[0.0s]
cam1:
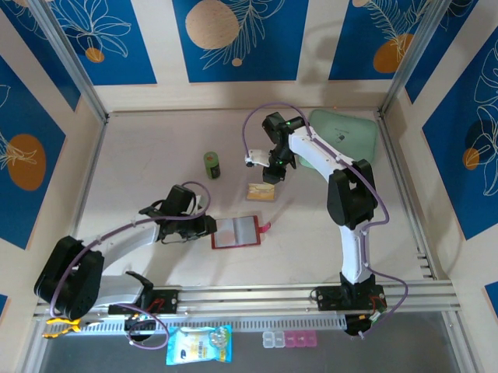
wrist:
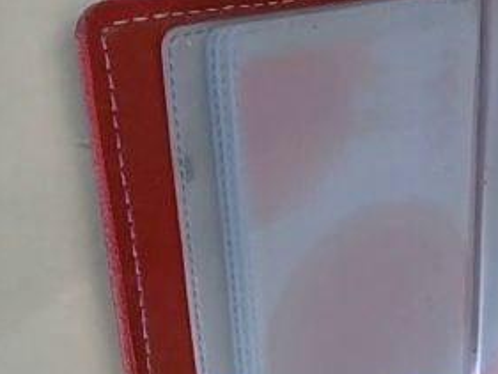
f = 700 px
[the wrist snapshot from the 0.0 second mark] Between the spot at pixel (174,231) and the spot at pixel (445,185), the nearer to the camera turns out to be the spot at pixel (174,231).
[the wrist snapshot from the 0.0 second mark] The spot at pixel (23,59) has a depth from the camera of 3.9 in.
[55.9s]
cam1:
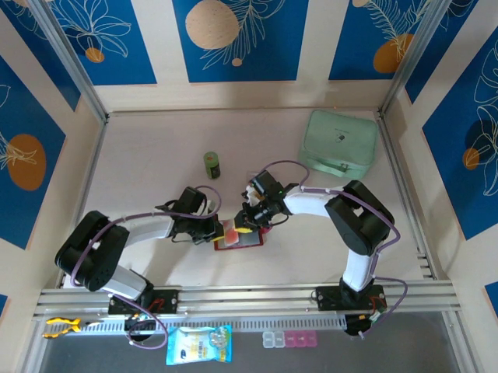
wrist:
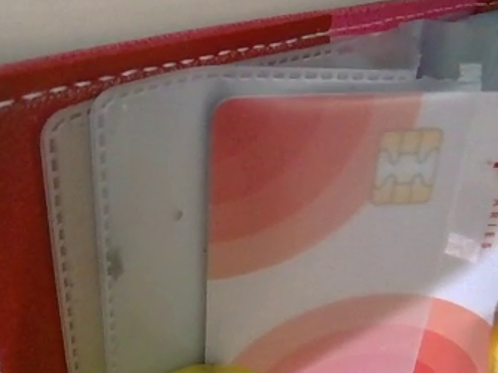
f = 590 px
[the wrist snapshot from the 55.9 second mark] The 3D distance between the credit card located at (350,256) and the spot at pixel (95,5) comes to 2.1 in.
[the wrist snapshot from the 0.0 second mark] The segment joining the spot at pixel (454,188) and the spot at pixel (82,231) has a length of 3.0 in.
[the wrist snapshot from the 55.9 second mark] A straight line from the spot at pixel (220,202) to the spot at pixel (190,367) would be 1.1 in long.
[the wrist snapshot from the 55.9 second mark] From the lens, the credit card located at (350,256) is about 3.6 in away.
